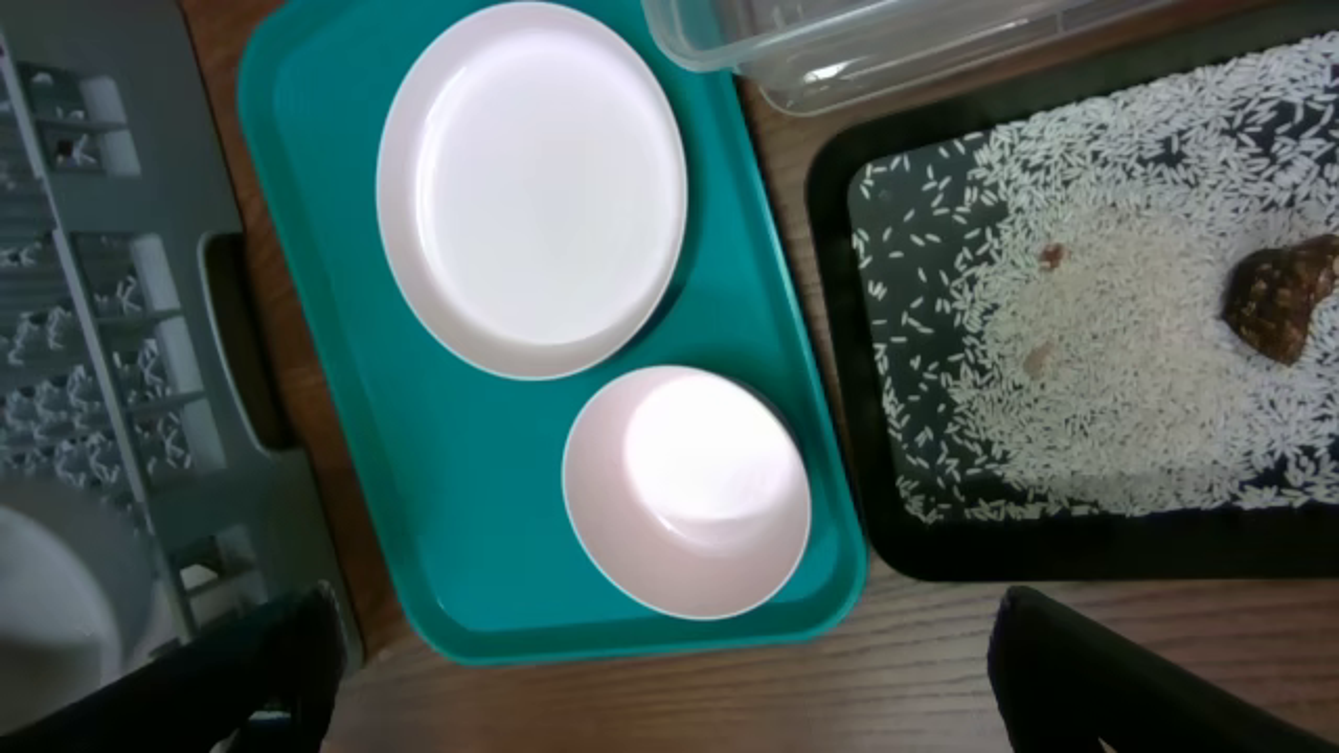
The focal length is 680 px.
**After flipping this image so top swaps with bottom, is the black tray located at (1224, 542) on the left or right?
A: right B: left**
A

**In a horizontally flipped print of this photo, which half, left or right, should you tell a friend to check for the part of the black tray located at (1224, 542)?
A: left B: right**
A

